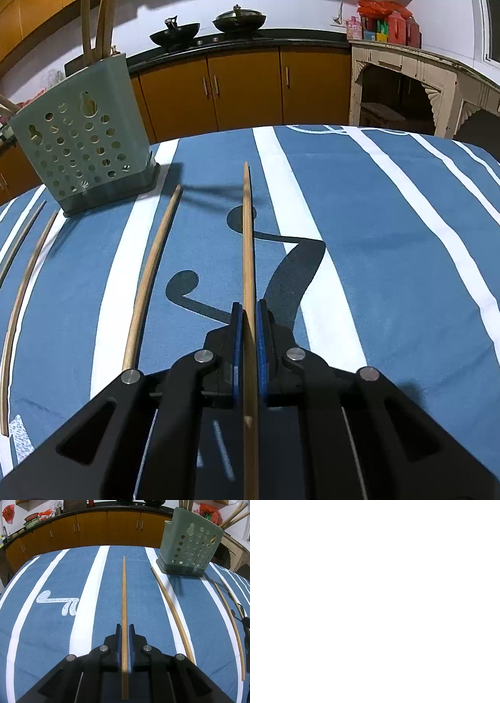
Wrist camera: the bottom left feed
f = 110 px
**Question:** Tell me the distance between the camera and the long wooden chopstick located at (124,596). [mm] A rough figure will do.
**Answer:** 161

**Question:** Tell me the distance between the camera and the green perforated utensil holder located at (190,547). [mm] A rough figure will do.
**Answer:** 161

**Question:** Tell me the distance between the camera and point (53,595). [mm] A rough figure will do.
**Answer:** 160

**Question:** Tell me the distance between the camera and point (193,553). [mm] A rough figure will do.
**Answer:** 171

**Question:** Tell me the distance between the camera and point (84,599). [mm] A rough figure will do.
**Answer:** 159

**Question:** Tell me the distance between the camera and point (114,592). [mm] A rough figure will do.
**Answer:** 170

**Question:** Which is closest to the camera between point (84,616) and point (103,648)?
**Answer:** point (103,648)

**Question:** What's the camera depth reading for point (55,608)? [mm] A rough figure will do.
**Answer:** 143

